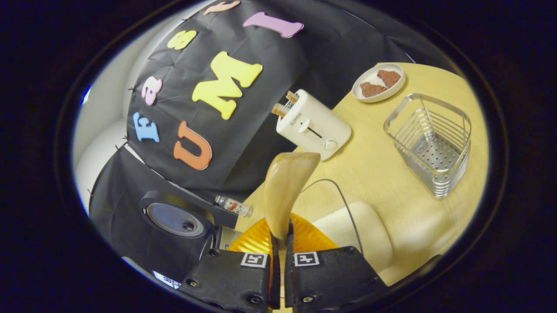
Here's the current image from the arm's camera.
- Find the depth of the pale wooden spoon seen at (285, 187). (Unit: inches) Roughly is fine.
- 3 in.
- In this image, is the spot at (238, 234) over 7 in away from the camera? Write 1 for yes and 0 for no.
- 1
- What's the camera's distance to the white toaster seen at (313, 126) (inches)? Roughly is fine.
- 12 in.
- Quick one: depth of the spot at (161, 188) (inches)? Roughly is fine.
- 32 in.
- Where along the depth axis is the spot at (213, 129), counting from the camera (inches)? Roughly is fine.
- 28 in.
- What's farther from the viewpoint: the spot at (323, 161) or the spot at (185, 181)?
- The spot at (185, 181).
